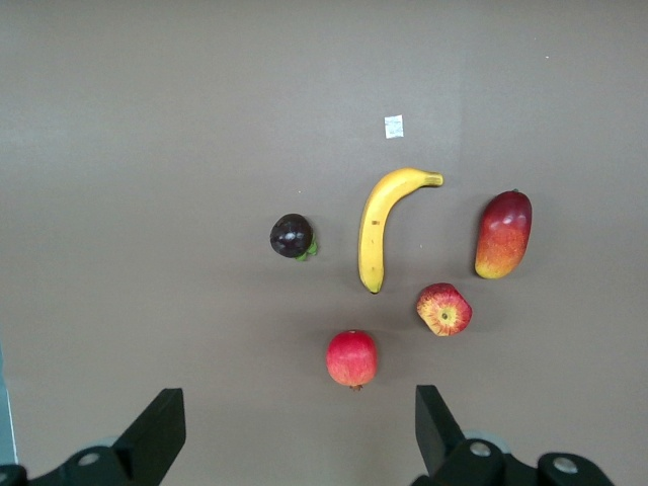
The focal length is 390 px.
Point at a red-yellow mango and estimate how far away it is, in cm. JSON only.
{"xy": [503, 234], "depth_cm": 50.1}
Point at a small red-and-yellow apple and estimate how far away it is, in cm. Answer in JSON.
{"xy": [443, 308], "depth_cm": 52.6}
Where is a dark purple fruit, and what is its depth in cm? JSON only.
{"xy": [292, 234], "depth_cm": 54.3}
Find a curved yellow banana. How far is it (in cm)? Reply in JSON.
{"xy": [380, 224], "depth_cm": 54.0}
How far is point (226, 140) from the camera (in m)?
0.581
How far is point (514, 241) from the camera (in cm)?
50.0
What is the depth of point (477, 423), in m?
0.607
